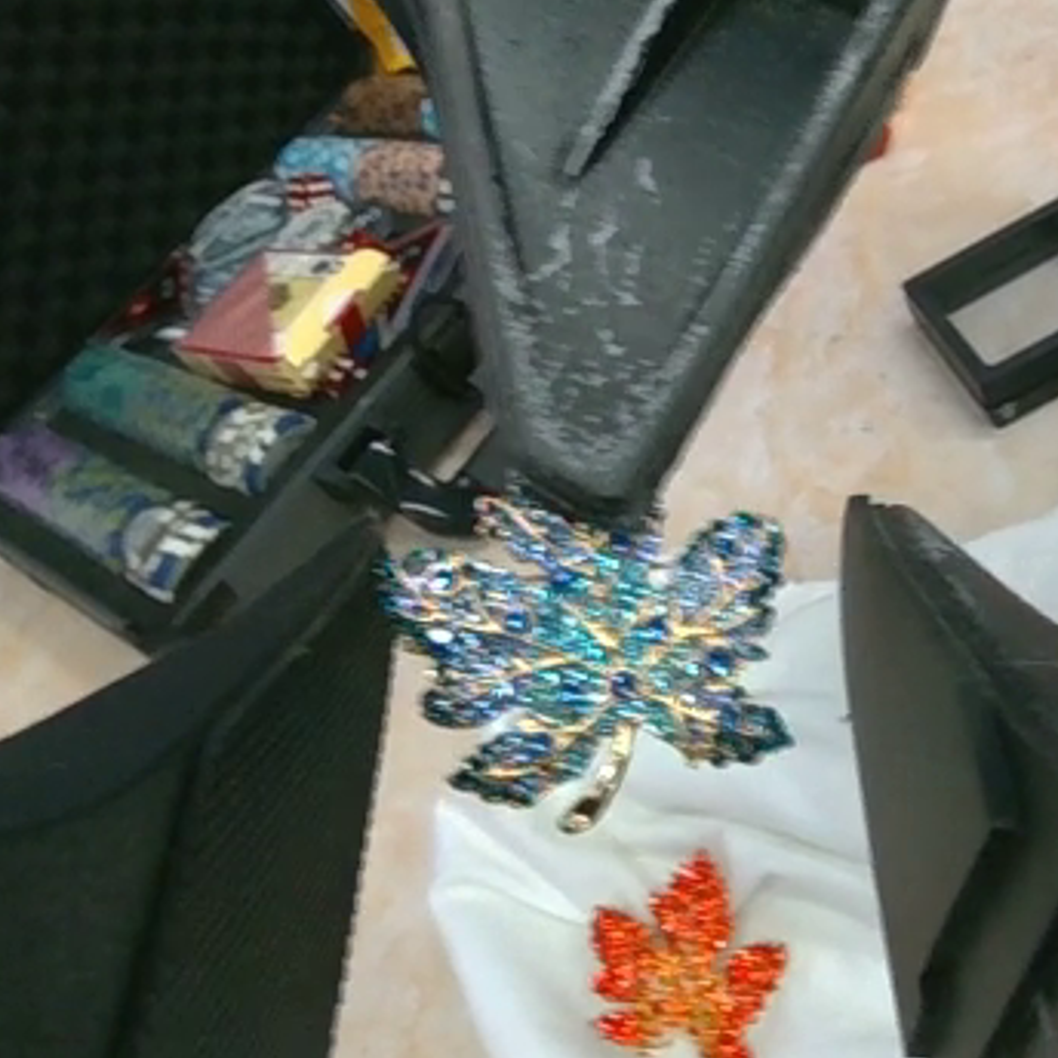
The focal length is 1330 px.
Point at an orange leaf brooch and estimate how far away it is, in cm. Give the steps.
Position in the image: (690, 970)
Edges: (591, 936), (781, 976)
Size in pixels = sqrt((781 - 591)^2 + (976 - 936)^2) = 194 px
Physical size ≈ 4.5 cm
Distance from the camera = focal length * physical size / size in pixels = 1330 * 4.5 / 194 = 30.9 cm
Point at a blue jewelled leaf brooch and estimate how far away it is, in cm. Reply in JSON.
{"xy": [601, 632], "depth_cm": 13.1}
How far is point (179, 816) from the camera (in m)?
0.076
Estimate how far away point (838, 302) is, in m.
0.531
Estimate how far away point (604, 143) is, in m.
0.144
